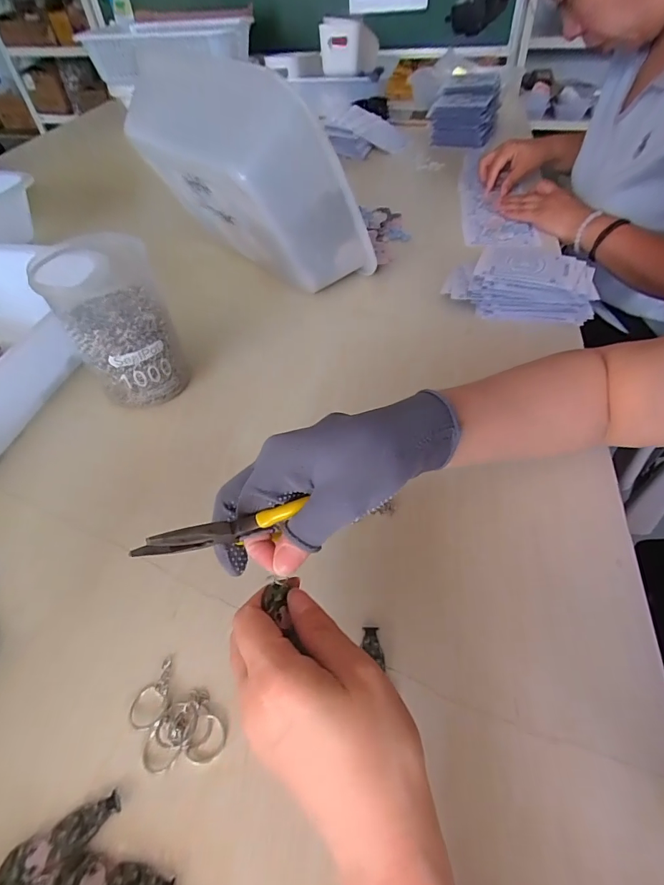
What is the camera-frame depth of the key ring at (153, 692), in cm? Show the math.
Edges: (173, 659), (131, 726)
Physical size across the view ~ 4.9 cm
Size in the image = sqrt((173 - 131)**2 + (726 - 659)**2) = 79 px
Focal length ~ 420 px
Depth = focal length * physical size / size in the image = 420 * 4.9 / 79 = 26.1 cm
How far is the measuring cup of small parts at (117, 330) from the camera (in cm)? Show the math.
Edges: (78, 236), (141, 407)
Physical size across the view ~ 17.1 cm
Size in the image = sqrt((141 - 78)**2 + (407 - 236)**2) = 182 px
Depth = focal length * physical size / size in the image = 420 * 17.1 / 182 = 39.5 cm
